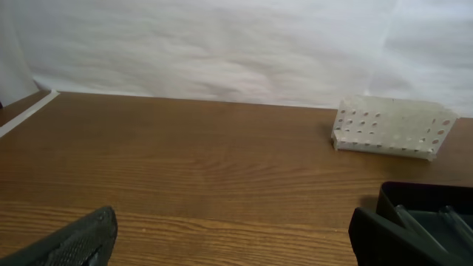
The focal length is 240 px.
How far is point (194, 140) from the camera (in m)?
0.470
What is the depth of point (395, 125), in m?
0.437
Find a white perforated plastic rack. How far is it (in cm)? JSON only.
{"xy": [395, 126], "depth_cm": 43.7}
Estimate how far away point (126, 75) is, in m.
0.629
